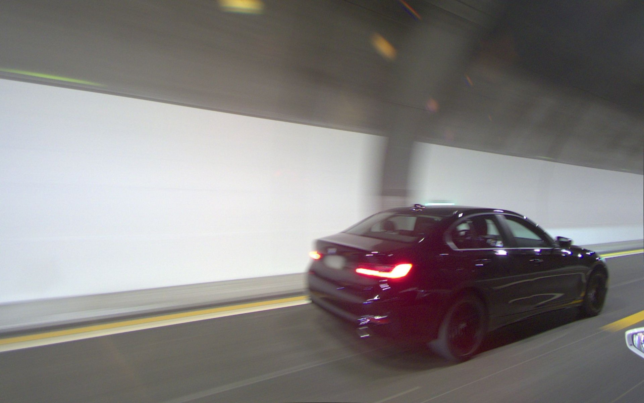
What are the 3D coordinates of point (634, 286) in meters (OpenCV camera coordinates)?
(5.90, 1.51, 6.29)

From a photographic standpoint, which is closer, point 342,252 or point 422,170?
point 342,252

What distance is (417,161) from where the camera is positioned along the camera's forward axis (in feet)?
28.7

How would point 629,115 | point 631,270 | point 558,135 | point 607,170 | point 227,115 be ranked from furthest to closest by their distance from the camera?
point 607,170 > point 629,115 > point 558,135 > point 631,270 > point 227,115

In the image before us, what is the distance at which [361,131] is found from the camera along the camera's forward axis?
7.63 meters

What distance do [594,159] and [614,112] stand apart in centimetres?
194

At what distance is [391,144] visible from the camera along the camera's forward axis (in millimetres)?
8236

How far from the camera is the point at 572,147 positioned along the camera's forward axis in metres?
12.3

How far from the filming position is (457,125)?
897cm

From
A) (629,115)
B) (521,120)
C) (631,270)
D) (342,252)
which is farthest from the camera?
(629,115)

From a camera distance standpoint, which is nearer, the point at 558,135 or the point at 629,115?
the point at 558,135

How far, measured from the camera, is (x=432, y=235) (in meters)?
3.20

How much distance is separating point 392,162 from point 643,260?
7866 mm

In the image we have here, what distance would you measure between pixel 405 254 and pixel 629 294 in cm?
532

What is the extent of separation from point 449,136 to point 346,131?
3299 millimetres

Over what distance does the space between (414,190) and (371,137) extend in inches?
81.3

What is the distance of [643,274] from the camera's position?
7385 mm

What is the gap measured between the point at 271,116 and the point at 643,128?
52.8 feet

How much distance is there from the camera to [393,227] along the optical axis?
339 centimetres

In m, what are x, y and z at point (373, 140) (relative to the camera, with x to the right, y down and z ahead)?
(1.17, -1.45, 7.90)

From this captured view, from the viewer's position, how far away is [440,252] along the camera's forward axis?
124 inches

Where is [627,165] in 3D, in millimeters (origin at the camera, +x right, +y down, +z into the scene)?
(13655, -1656, 14909)

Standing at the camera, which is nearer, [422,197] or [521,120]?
[422,197]
